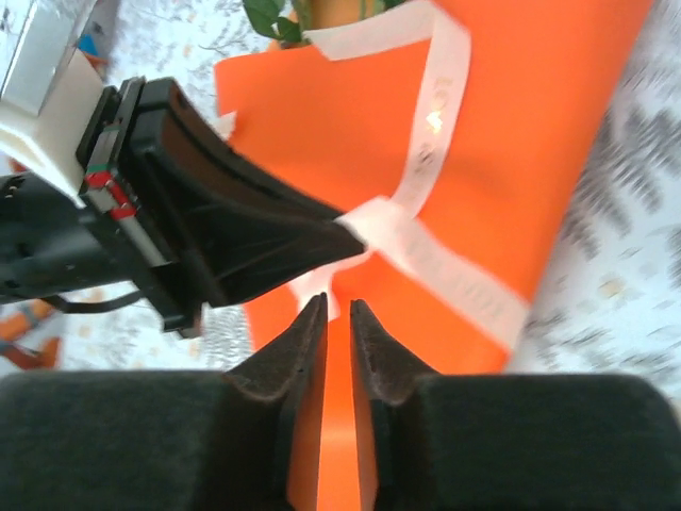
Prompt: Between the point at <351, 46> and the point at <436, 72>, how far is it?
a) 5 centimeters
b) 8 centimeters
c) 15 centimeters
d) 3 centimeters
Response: b)

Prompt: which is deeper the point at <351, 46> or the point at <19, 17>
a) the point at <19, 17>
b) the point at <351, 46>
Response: b)

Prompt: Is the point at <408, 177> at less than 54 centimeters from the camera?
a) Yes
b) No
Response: a)

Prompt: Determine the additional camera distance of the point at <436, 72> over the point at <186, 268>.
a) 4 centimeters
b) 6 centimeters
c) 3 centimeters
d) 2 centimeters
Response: b)

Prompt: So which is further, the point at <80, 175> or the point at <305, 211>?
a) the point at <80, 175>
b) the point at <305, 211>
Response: b)

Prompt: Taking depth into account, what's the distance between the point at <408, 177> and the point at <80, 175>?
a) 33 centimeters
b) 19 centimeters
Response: b)

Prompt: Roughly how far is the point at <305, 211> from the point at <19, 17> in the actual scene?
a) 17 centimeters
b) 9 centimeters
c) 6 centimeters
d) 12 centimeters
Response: d)

